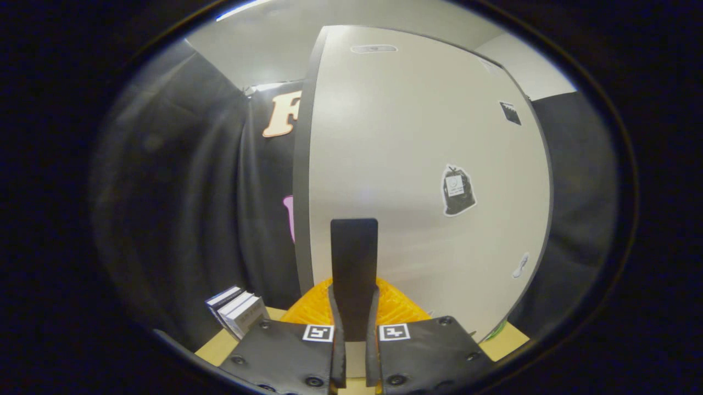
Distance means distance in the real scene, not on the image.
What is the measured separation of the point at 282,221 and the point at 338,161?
63.9 cm

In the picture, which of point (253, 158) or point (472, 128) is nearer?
point (472, 128)

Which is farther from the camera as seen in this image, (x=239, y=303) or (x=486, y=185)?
(x=239, y=303)

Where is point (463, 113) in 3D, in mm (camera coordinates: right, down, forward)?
(110, -108, 138)

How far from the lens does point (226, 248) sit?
24.76 inches

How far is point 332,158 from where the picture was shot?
5.48 inches

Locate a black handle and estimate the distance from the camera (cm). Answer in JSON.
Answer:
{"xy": [354, 274], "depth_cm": 10.8}

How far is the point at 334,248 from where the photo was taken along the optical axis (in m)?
0.108

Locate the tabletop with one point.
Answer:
[217, 346]

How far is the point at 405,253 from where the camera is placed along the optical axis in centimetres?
14.2

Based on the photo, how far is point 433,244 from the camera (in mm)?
142

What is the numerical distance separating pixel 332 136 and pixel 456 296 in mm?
214

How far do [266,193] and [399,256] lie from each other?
0.714 meters

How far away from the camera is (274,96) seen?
0.725 m

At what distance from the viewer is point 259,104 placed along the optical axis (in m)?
0.732

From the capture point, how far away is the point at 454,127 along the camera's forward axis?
138mm

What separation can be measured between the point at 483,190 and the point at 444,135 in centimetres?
7.1

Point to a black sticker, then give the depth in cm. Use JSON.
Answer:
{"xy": [457, 190], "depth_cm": 14.1}

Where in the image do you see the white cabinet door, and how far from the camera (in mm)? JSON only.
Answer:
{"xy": [417, 164], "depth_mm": 140}

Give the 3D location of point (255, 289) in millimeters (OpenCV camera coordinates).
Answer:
(-502, 486, 696)

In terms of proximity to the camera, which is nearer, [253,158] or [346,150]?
[346,150]
